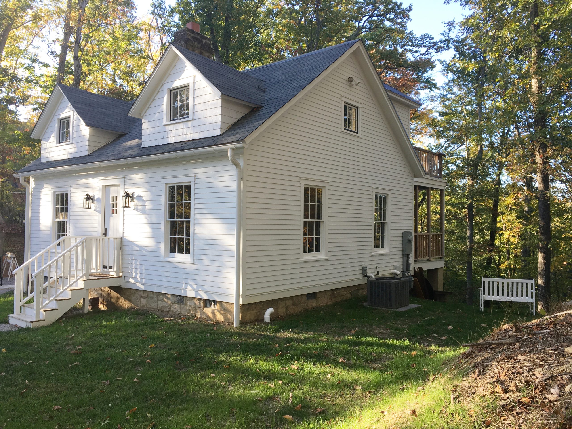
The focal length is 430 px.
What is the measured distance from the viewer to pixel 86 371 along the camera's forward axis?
6.15 metres

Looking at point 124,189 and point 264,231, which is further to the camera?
point 124,189

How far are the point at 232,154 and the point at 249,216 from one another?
4.31ft

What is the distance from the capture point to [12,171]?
26297 mm

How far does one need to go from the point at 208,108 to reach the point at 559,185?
1561cm

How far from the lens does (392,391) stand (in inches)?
203

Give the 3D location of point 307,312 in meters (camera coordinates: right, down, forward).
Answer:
(0.52, 2.32, 10.12)

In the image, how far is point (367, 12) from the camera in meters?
25.0

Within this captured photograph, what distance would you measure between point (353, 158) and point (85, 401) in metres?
8.97

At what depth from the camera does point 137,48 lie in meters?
27.9

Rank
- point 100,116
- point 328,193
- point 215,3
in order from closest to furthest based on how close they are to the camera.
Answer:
point 328,193 → point 100,116 → point 215,3

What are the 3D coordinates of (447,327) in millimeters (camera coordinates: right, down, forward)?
(3479, 2421, 9148)

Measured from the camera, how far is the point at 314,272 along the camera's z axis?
34.3ft

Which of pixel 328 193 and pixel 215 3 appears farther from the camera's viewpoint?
pixel 215 3

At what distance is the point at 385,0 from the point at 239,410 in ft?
83.8

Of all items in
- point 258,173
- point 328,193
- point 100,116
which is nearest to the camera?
point 258,173

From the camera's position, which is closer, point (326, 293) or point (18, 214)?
point (326, 293)

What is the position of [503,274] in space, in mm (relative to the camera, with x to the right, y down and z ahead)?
(12754, 3497, 24875)

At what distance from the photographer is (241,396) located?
16.8 feet

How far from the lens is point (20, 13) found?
879 inches

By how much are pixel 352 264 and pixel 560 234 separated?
12725 millimetres

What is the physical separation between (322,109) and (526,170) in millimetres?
8711

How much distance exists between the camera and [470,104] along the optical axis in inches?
779
